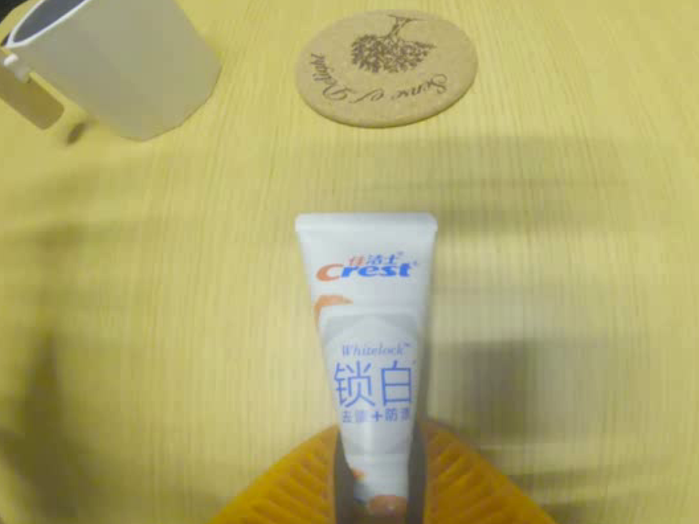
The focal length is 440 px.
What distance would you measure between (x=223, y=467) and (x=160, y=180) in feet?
0.51

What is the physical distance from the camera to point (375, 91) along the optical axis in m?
0.18

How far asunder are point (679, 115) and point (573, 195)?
0.09m

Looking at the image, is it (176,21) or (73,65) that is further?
(176,21)

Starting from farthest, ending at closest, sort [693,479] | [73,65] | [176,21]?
[176,21]
[73,65]
[693,479]

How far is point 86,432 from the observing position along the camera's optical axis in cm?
16.6

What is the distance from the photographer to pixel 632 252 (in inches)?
5.56

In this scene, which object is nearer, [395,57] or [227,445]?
[227,445]

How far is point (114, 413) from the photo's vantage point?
166mm

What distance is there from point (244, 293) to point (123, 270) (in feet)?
0.23

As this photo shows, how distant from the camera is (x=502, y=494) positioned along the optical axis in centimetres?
9.2

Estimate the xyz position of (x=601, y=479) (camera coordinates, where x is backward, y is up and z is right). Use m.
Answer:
(-0.118, -0.093, 0.093)

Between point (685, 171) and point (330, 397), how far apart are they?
191mm

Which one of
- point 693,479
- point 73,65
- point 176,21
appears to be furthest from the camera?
point 176,21

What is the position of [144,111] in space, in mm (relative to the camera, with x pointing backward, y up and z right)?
(-186, 86, -105)

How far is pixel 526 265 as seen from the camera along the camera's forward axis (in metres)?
0.15

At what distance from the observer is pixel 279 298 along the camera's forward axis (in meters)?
0.17

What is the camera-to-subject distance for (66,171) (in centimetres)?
22.0

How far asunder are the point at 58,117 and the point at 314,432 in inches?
9.47

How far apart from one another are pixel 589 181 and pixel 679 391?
0.10m

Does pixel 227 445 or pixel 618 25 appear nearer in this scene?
pixel 227 445

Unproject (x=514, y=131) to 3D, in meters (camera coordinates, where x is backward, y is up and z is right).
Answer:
(-0.168, 0.065, 0.071)

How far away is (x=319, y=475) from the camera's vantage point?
0.361 feet
